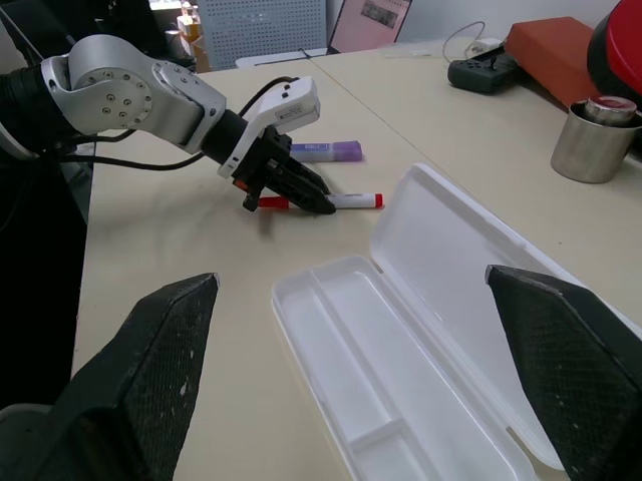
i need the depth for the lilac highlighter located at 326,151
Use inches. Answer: about 19.0in
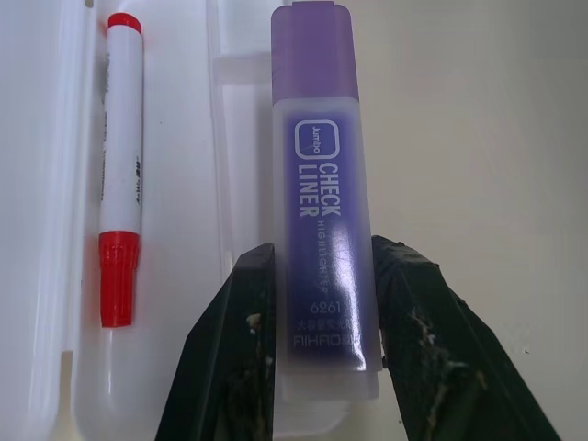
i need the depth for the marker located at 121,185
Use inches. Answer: about 5.5in
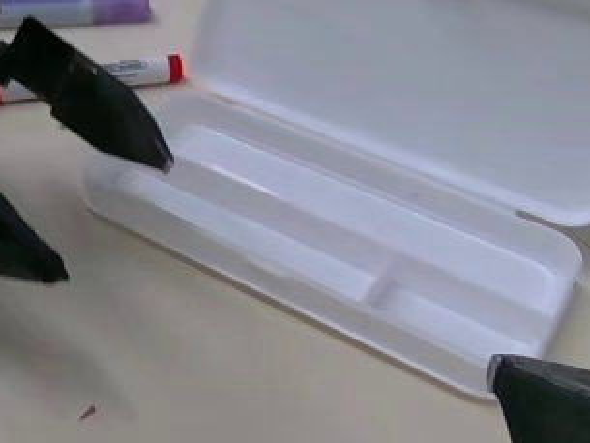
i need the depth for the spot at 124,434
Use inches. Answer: about 9.4in
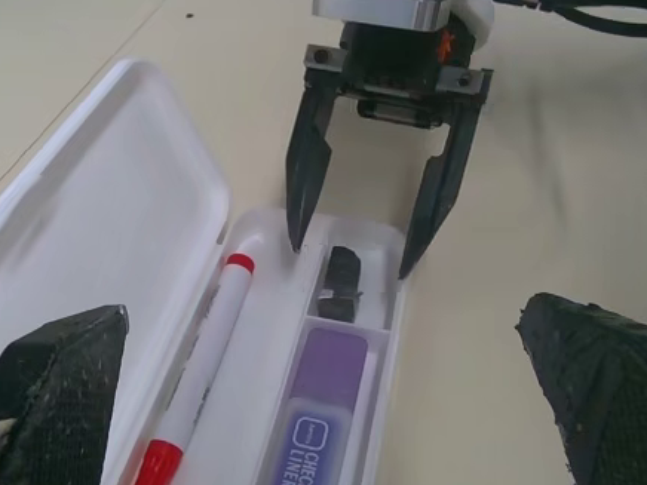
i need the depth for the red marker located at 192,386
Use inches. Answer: about 9.3in
